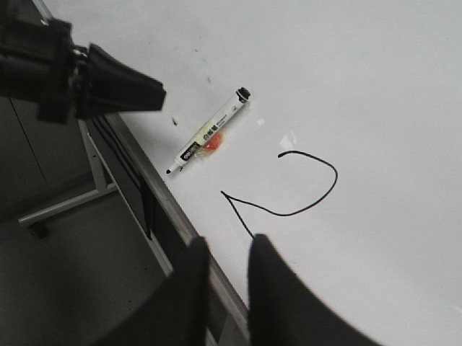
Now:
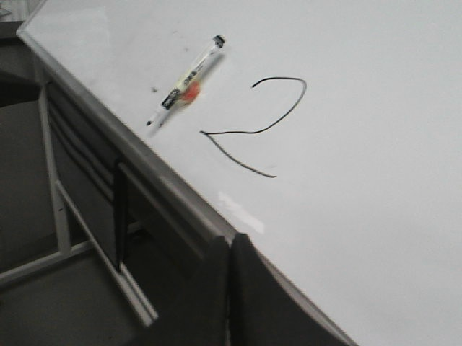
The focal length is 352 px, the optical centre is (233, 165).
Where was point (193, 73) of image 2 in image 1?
[214, 128]
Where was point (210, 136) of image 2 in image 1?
[231, 201]
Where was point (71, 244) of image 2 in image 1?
[106, 183]
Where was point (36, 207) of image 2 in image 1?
[71, 153]
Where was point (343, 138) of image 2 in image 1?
[371, 258]
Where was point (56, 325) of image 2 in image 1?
[99, 255]
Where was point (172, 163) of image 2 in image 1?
[192, 220]
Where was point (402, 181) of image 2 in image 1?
[425, 331]
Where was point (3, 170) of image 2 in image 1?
[35, 122]
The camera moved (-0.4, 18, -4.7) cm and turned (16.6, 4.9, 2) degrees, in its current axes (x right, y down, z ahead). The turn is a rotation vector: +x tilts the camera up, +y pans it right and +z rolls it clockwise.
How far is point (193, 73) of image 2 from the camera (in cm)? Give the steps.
In image 1: (214, 128)
Lens distortion: small
Without the rotation = (214, 128) rotated by (-16.6, -4.9, -2) degrees = (183, 232)
Parallax in y = 232 - 73 = 159 px
Pixels from centre = 232 - 165 = 67 px
Depth = (focal length × move down - pixels from centre × move ahead) / parallax = (352 × 18 - 67 × (-4.7)) / 159 = (6336 - (-314.9)) / 159 = 6650.9 / 159 = 41.8 cm
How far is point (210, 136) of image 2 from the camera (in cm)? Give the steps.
In image 1: (231, 201)
Lens distortion: small
Without the rotation = (231, 201) rotated by (-16.6, -4.9, -2) degrees = (203, 311)
Parallax in y = 311 - 136 = 175 px
Pixels from centre = 311 - 165 = 146 px
Depth = (focal length × move down - pixels from centre × move ahead) / parallax = (352 × 18 - 146 × (-4.7)) / 175 = (6336 - (-686.2)) / 175 = 7022.2 / 175 = 40.1 cm
